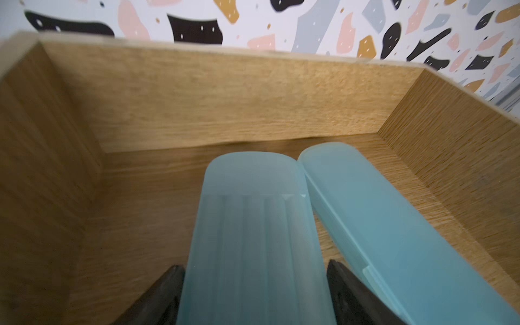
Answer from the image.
Operator: Sideways, where's the light blue case @ (399,256) compared to the fingertips?
Robot: Probably 0.087 meters to the right.
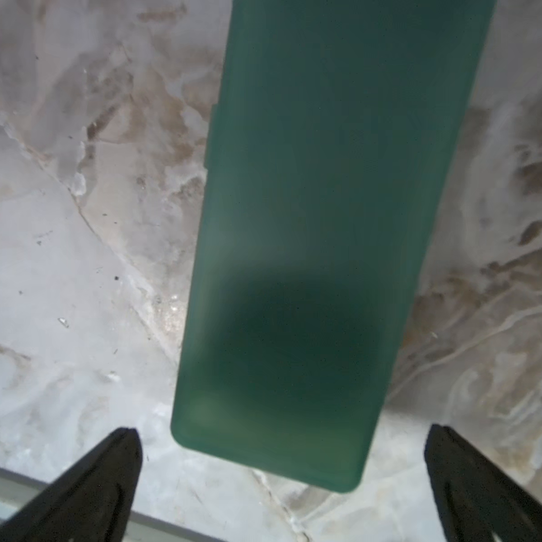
Operator: Sideways, where's the green case @ (341,108) compared to the fingertips?
Robot: Probably 0.015 meters to the right.
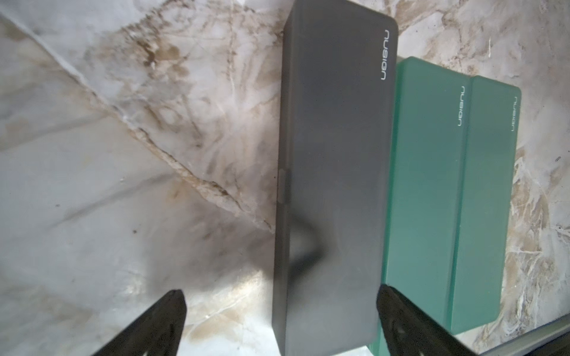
Operator: Sideways, where's the matte black case @ (337,95) compared to the fingertips?
Robot: Probably 0.031 meters to the right.
